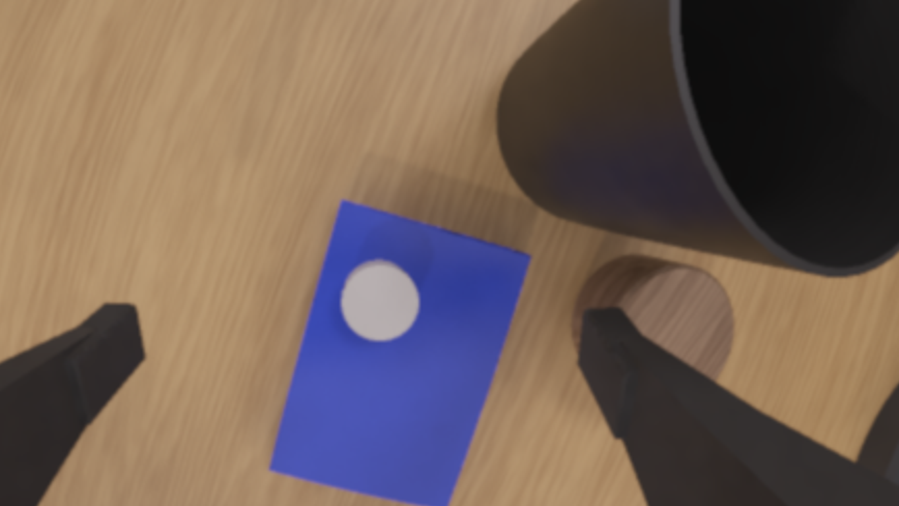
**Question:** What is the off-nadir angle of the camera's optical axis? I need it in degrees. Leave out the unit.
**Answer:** 11

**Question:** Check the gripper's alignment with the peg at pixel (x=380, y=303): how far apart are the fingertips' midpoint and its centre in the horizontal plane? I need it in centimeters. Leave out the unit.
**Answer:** 0.7

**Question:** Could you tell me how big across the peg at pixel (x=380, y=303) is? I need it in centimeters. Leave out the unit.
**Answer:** 1.7

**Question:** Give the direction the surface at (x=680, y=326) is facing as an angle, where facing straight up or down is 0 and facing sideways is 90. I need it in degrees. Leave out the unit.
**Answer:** 0

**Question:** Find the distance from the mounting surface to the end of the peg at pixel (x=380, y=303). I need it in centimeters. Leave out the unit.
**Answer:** 0.9

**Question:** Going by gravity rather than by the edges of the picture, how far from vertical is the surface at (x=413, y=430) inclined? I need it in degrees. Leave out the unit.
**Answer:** 90

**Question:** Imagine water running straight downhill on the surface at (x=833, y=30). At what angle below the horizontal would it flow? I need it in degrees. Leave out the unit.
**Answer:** 89

